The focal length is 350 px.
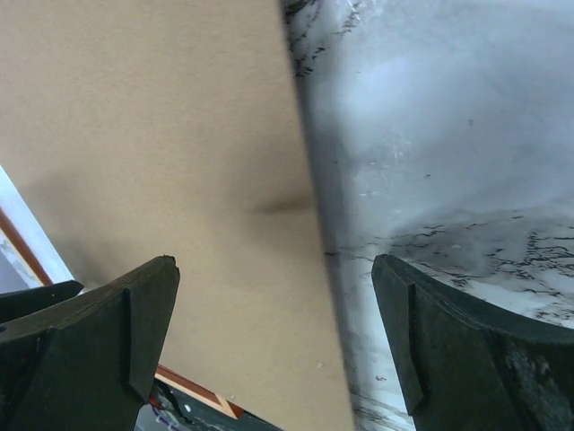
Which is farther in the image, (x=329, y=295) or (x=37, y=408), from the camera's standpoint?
(x=329, y=295)

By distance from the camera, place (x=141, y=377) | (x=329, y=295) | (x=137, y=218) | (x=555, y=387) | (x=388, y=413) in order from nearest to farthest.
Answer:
(x=555, y=387)
(x=141, y=377)
(x=329, y=295)
(x=388, y=413)
(x=137, y=218)

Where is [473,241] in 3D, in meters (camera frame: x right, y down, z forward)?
(0.070, 0.009, 0.133)

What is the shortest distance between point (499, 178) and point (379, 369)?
0.137 m

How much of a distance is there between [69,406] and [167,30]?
0.145m

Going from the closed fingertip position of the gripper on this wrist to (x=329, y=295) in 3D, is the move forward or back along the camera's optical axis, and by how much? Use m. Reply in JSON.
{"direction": "forward", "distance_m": 0.040}

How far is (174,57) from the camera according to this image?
0.519 feet

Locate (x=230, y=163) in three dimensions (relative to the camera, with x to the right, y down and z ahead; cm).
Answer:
(-2.9, -2.7, 17.5)

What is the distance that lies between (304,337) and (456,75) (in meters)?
0.169

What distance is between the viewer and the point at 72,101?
22.0 centimetres

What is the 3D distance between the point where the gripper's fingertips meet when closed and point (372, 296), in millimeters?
59

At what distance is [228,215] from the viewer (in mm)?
196

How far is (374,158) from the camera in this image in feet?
0.446

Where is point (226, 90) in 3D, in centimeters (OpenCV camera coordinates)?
(-2.8, -5.6, 15.4)

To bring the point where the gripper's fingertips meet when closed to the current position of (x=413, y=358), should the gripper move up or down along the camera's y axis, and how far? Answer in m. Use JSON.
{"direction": "down", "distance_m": 0.023}

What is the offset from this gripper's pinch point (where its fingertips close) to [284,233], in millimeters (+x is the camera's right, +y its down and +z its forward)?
(4, -11, 32)

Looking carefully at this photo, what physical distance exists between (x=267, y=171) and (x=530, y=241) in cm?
10.8

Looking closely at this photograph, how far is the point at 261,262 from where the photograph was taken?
8.01 inches

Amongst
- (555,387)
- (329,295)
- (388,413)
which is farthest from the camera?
(388,413)

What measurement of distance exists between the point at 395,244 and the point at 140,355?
10.7 cm

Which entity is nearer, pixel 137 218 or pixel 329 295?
pixel 329 295

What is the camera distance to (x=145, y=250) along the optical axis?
264mm

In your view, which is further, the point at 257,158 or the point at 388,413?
the point at 388,413

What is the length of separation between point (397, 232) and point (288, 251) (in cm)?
6.1

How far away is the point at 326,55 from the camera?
0.409 ft

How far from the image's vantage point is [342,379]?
224mm

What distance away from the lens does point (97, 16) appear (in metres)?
0.169
